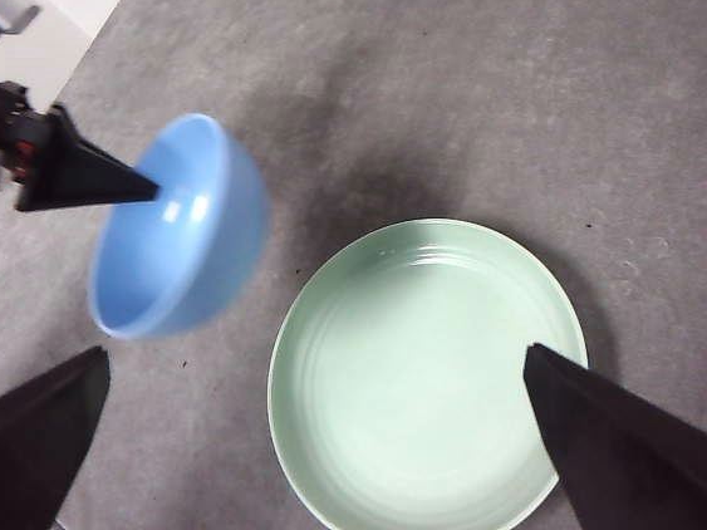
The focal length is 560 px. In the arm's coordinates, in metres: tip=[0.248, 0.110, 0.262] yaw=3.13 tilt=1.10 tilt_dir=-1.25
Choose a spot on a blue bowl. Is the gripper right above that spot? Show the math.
Blue bowl: pixel (176, 254)
Going straight down, the gripper lands at: (563, 524)
Error right in the image: about -0.209 m
Error up in the image: about 0.181 m
Image right, in the arm's axes = (cos(yaw), sin(yaw)) = (cos(3.13), sin(3.13)) = (-1.000, 0.012)
Image up, in the arm's axes = (-sin(yaw), cos(yaw)) = (-0.012, -1.000)
Move = error right * image right + error up * image up = -0.209 * (-1.000, 0.012) + 0.181 * (-0.012, -1.000) = (0.207, -0.184) m
Goal = tip + move = (0.248, 0.110) + (0.207, -0.184) = (0.455, -0.074) m
Distance to move = sqrt(0.207^2 + (-0.184)^2) = 0.277 m
Lined up (within 0.02 m)? 0.277 >= 0.02, so no
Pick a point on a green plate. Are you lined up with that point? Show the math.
Green plate: pixel (402, 422)
Going straight down, the gripper lands at: (563, 524)
Error right in the image: about -0.078 m
Error up in the image: about 0.060 m
Image right, in the arm's axes = (cos(yaw), sin(yaw)) = (cos(3.13), sin(3.13)) = (-1.000, 0.012)
Image up, in the arm's axes = (-sin(yaw), cos(yaw)) = (-0.012, -1.000)
Move = error right * image right + error up * image up = -0.078 * (-1.000, 0.012) + 0.060 * (-0.012, -1.000) = (0.077, -0.061) m
Goal = tip + move = (0.248, 0.110) + (0.077, -0.061) = (0.325, 0.049) m
Distance to move = sqrt(0.077^2 + (-0.061)^2) = 0.098 m
Lined up (within 0.02 m)? 0.098 >= 0.02, so no
